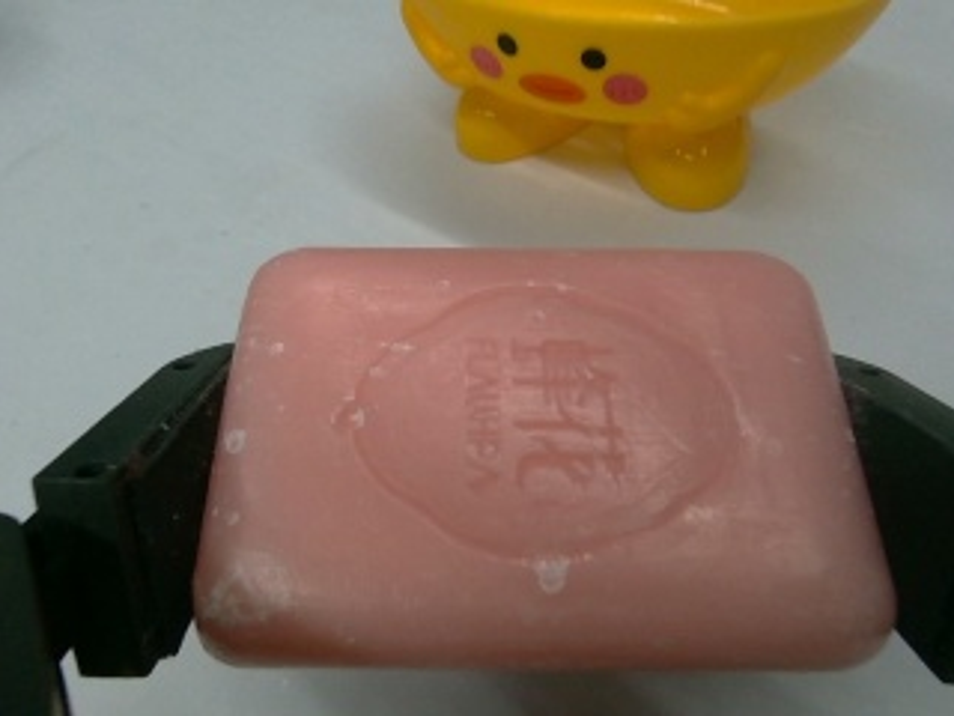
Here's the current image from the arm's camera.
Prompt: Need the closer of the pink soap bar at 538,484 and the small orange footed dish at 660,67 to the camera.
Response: the pink soap bar

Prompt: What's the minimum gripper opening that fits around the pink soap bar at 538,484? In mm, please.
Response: 49 mm

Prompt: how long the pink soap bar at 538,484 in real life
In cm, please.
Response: 7.3 cm

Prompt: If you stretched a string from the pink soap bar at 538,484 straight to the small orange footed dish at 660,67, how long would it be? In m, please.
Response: 0.106 m

